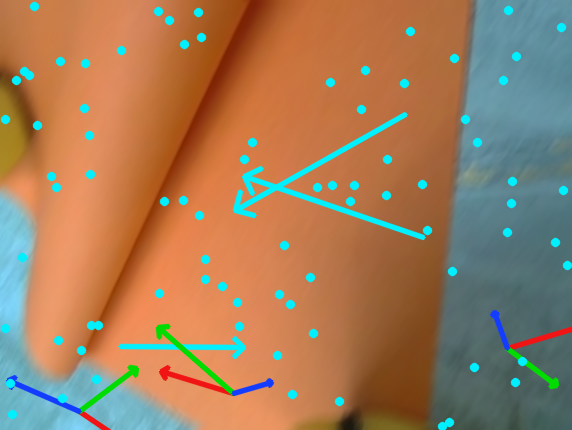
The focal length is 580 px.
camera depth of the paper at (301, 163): 8.4 cm.
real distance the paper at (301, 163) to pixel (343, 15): 2.1 cm.
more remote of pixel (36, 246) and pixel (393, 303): Pixel (36, 246).
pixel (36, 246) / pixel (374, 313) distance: 6.9 cm.
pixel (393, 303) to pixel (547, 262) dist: 2.3 cm.
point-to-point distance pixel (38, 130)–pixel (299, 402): 6.7 cm.
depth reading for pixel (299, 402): 9.9 cm.
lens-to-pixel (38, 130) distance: 10.9 cm.
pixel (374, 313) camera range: 8.3 cm.
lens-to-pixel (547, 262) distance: 6.6 cm.
